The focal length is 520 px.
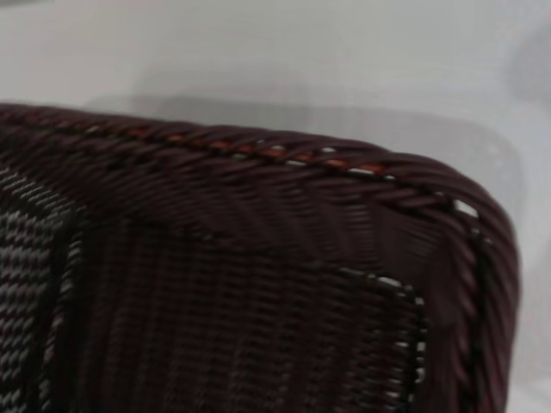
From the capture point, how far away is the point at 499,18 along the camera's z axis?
0.308 m

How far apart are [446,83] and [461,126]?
2.8 cm

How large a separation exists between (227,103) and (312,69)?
0.060 meters

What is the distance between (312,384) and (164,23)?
26.4 cm

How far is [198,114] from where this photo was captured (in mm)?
351

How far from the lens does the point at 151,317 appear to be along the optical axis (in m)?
0.355

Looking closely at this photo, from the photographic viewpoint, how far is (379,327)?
309mm

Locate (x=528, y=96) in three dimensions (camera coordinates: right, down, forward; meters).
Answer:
(0.140, -0.063, 0.298)

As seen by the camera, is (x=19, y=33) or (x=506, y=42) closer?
(x=506, y=42)

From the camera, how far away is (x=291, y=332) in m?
0.324

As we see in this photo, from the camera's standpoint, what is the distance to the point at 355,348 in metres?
0.312

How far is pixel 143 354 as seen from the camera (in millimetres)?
353

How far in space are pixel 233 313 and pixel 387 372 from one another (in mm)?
102

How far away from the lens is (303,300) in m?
0.324

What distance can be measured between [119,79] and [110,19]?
0.051m

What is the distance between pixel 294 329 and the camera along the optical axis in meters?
0.324

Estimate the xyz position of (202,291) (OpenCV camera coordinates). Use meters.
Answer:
(-0.052, 0.055, 0.345)

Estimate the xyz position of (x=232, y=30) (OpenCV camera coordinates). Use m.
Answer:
(-0.033, -0.120, 0.355)

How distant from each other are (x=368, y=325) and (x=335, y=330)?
0.020 m
